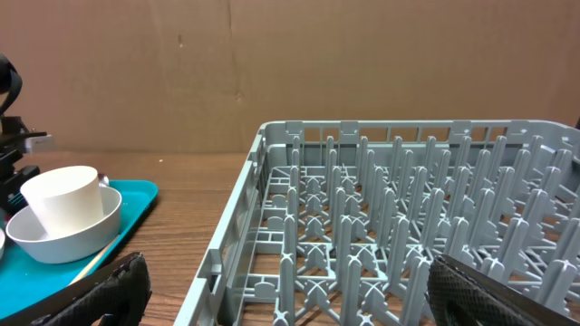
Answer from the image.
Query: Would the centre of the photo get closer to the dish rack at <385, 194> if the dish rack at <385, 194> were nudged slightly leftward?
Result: Yes.
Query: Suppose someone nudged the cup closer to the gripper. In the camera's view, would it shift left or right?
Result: Right.
